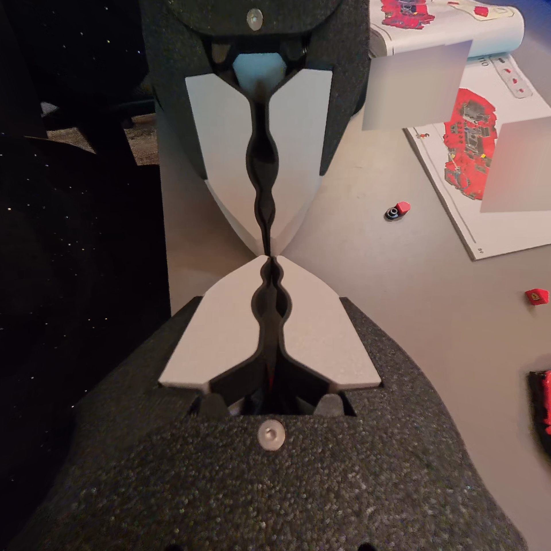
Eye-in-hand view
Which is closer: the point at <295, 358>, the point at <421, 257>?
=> the point at <295, 358>
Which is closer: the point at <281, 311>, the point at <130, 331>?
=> the point at <281, 311>
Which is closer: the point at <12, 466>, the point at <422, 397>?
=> the point at <422, 397>
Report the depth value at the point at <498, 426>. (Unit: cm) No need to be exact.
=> 12 cm
